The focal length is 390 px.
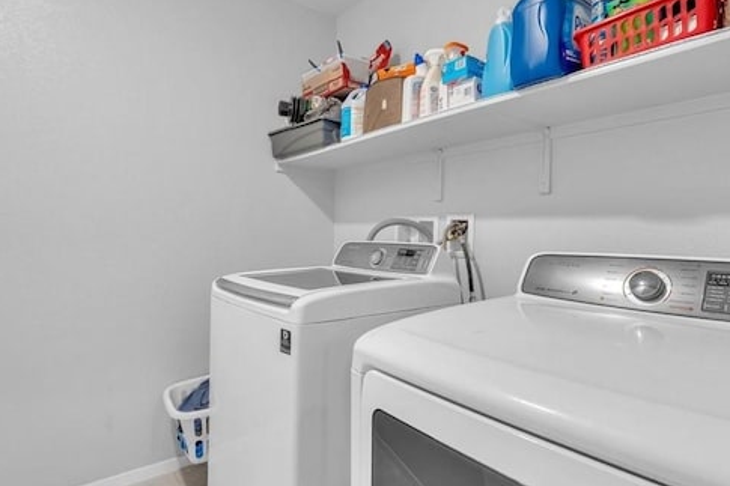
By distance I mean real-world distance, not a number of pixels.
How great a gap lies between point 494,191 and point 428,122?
1.43 feet

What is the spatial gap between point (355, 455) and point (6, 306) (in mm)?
1628

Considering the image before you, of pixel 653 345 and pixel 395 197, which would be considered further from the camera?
pixel 395 197

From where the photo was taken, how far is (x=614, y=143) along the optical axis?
125cm

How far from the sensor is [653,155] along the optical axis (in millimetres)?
1173

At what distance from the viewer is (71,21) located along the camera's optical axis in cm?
168

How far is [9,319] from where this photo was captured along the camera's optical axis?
5.31 feet

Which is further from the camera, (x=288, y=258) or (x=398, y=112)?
(x=288, y=258)

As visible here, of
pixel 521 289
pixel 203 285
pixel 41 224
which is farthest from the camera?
pixel 203 285

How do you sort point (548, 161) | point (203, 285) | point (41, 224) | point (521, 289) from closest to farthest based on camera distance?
point (521, 289) < point (548, 161) < point (41, 224) < point (203, 285)

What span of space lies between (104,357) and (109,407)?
9.0 inches

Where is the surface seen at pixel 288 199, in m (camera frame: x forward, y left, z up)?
(2.33, 0.46, 0.27)

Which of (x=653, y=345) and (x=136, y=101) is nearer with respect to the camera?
(x=653, y=345)

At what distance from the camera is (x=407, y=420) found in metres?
0.70

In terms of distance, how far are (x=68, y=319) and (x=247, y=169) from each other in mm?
1067

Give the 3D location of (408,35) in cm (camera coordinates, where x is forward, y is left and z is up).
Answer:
(198, -23, 109)

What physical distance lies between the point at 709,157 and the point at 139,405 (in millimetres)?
2412

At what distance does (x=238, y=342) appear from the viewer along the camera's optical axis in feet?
4.20

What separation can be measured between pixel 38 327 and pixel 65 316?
94 mm

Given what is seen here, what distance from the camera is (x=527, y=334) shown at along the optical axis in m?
0.77

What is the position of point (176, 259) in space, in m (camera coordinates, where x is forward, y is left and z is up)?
(1.97, 0.94, -0.08)

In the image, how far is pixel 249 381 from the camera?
1234 mm

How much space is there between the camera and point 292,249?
2.35 metres
